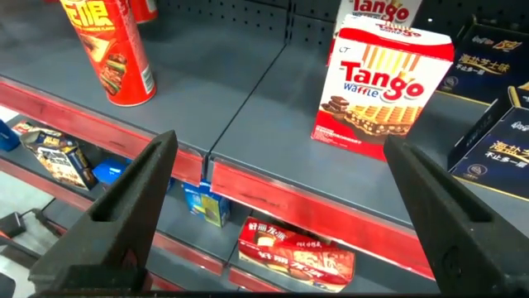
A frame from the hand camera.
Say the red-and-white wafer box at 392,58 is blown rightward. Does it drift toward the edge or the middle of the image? the edge
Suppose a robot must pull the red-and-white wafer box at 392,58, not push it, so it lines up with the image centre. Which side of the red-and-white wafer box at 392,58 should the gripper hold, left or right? left
